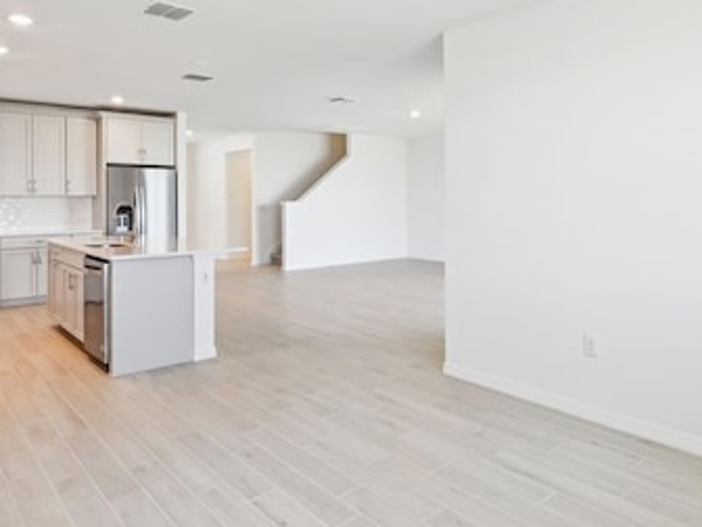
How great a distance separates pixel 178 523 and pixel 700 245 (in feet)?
8.96

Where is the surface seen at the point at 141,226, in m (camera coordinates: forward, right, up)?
(7.29, -2.64, 0.51)

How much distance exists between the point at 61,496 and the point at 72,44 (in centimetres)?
331

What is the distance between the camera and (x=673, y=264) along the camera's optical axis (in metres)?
2.79

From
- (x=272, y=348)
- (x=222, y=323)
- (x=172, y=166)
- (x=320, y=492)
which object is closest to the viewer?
(x=320, y=492)

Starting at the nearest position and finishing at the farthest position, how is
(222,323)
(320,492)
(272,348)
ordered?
(320,492) → (272,348) → (222,323)

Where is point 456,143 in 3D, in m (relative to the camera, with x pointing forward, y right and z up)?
(3.87, 0.78, 0.88)

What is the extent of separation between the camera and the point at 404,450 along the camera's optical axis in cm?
299

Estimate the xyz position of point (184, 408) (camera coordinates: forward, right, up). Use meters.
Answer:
(3.66, -1.01, -0.88)

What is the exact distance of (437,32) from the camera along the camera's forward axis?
3871 millimetres

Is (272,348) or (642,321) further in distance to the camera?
(272,348)

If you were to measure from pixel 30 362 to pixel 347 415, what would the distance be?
2790 mm

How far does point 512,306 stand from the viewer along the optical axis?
3625 mm

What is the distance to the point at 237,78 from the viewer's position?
5.51 metres

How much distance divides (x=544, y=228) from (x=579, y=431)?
1190 millimetres

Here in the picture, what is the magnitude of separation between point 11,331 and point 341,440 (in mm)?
4108

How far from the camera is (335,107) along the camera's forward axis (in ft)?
23.8

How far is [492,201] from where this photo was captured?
12.1 ft

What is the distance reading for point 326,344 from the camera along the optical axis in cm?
509

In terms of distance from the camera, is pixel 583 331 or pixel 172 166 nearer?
pixel 583 331

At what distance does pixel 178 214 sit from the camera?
7.71 metres

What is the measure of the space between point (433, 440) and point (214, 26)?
307cm

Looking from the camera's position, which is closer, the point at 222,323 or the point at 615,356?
the point at 615,356
